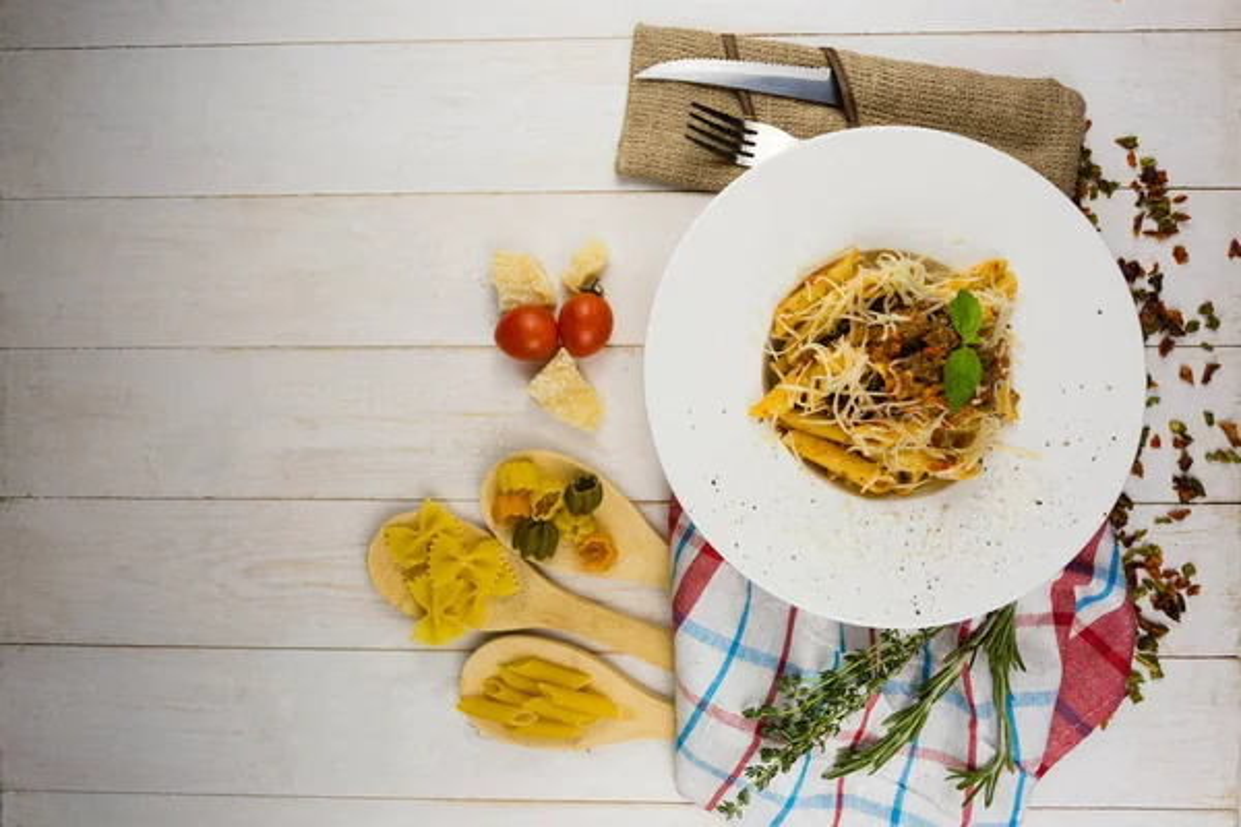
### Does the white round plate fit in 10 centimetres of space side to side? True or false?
False.

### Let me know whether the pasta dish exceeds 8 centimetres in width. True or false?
True.

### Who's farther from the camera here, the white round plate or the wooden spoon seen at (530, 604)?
The wooden spoon.

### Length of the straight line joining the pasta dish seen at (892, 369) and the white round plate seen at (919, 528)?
8.7 centimetres.

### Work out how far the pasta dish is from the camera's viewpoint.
83.2 centimetres.

